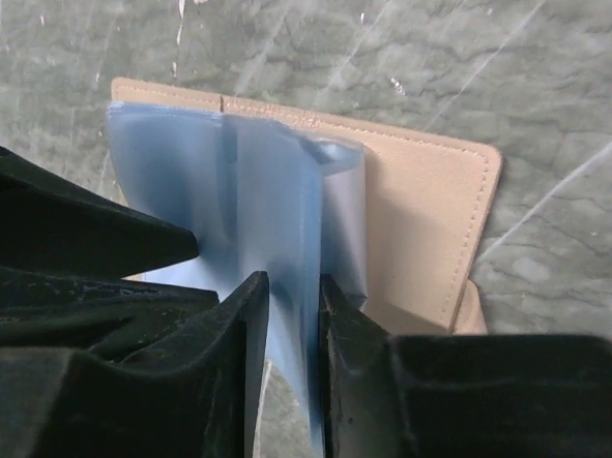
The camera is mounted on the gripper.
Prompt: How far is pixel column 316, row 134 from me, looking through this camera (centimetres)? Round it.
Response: 14

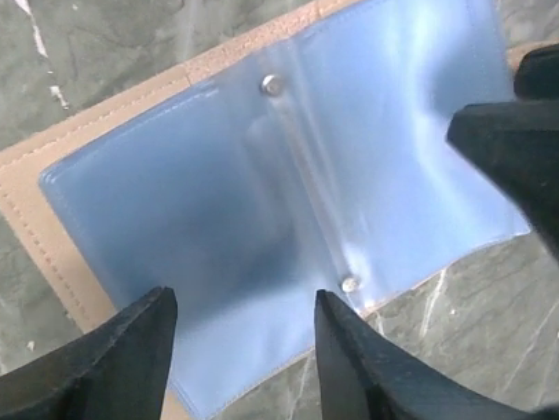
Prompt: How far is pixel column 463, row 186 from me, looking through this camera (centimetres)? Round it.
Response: 19

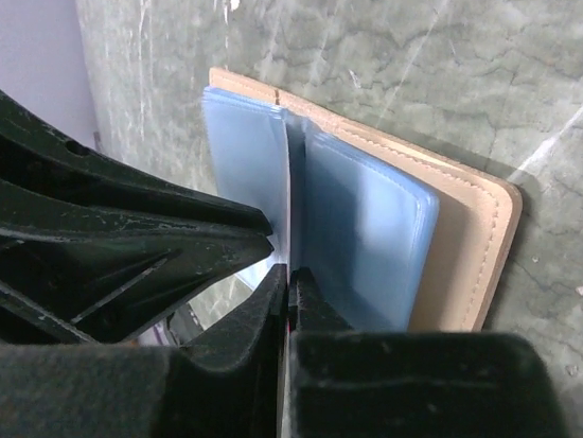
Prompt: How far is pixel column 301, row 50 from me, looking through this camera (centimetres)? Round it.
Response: 14

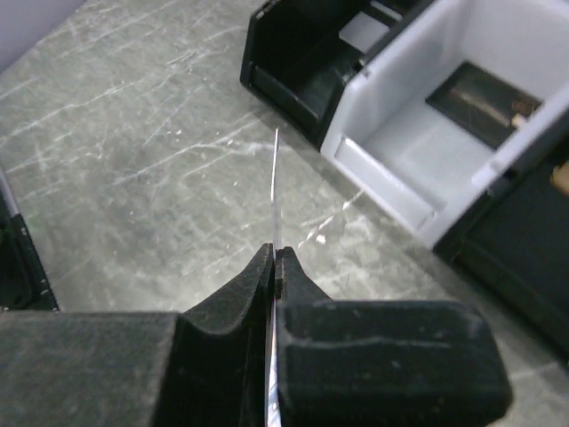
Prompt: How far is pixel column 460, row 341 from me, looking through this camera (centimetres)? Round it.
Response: 3

